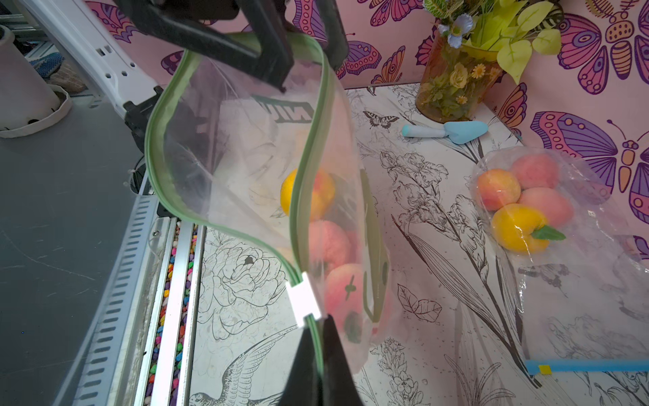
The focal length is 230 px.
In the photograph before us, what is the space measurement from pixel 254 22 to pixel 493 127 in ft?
2.17

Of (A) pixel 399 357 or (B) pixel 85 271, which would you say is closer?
(A) pixel 399 357

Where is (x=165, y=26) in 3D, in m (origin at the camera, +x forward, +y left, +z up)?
(0.105, 0.071, 0.074)

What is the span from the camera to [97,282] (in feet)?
1.13

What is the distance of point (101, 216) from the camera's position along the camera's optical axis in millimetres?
407

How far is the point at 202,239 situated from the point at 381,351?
319 mm

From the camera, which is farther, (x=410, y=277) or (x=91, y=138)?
(x=91, y=138)

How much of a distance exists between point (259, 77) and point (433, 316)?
1.187ft

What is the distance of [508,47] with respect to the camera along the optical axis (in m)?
0.37

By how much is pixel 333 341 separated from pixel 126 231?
461 mm

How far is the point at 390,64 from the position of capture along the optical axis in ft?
2.31

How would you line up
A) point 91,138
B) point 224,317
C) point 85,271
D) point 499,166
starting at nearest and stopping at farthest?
point 224,317 < point 85,271 < point 499,166 < point 91,138

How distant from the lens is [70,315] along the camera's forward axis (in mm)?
321

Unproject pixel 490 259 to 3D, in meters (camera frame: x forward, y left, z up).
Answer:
(0.377, -0.284, -0.093)

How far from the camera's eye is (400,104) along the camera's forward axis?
0.61 m

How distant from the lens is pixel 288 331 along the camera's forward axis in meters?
0.32

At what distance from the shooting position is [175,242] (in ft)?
1.26

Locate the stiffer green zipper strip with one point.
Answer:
[299, 210]
